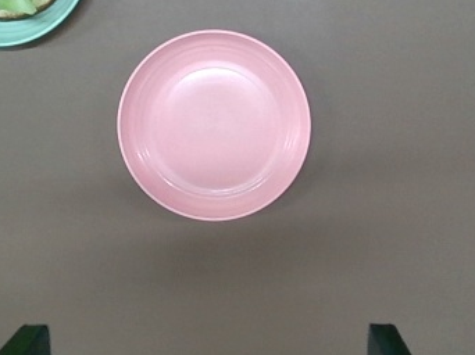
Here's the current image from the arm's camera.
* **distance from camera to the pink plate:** 57.5 centimetres
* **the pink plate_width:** 19.7 centimetres
